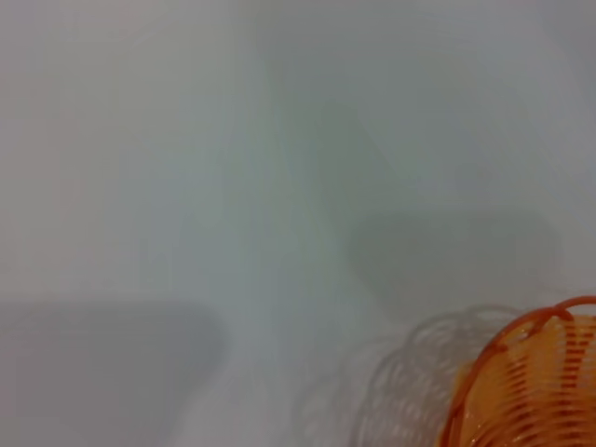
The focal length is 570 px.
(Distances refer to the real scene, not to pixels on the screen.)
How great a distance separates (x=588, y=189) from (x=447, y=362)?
0.145 m

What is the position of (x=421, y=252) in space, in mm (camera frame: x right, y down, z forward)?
(59, 12, 261)

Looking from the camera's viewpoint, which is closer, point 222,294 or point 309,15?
point 222,294

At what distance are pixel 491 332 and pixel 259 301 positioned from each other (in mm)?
106

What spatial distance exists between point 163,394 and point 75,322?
1.57 inches

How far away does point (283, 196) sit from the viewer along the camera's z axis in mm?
252

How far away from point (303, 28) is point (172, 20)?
0.069 metres

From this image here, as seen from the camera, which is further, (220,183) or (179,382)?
(220,183)

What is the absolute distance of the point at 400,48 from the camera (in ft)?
1.049

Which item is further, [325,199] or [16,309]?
[325,199]

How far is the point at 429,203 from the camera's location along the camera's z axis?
276mm

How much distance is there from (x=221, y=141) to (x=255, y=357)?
0.098m

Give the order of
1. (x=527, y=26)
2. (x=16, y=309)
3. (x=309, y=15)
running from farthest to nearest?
(x=527, y=26) > (x=309, y=15) > (x=16, y=309)

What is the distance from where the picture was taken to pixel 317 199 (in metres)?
0.257

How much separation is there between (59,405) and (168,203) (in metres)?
0.086

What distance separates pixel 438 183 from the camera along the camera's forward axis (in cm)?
28.3

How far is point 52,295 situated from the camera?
203 millimetres

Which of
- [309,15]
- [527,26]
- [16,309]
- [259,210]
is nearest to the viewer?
[16,309]

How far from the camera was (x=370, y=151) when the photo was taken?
0.279 meters

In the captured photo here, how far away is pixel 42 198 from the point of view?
21.8 cm

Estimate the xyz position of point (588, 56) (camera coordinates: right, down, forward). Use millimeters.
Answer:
(192, -110, 371)

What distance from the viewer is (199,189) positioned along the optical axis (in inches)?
9.48

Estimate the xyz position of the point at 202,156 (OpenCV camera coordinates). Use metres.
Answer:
(-0.039, -0.030, 0.248)
